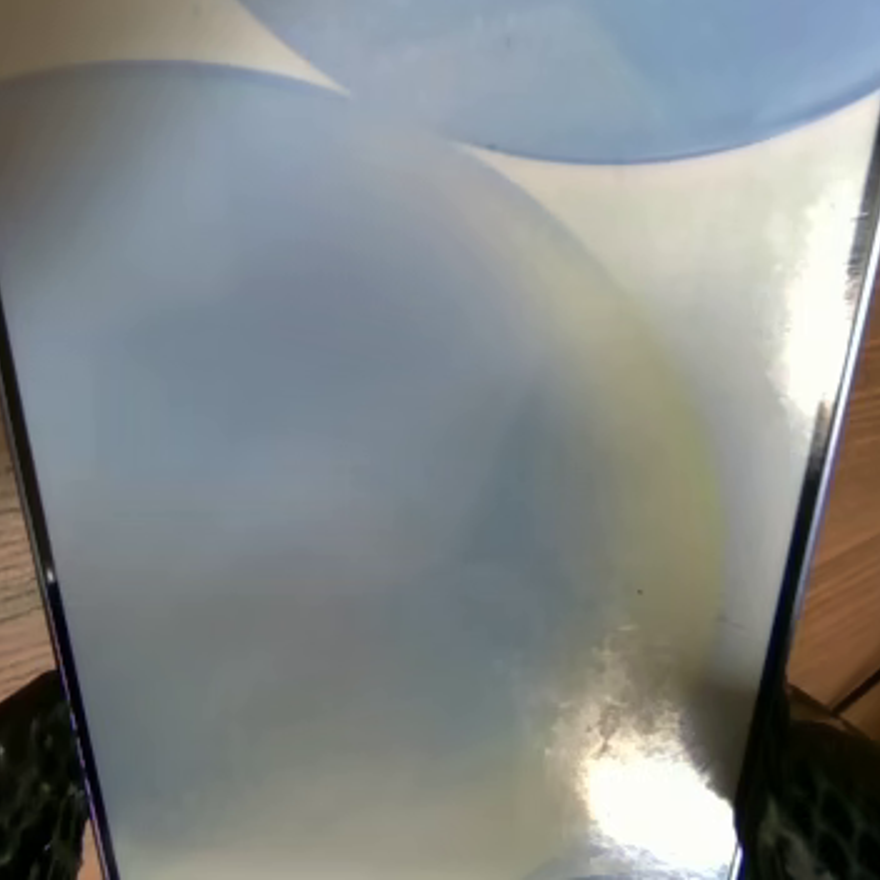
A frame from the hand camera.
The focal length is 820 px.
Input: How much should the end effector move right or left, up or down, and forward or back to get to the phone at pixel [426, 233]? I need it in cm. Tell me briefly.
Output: I'd say 0.1 centimeters right, 5.8 centimeters up and 0.7 centimeters back.
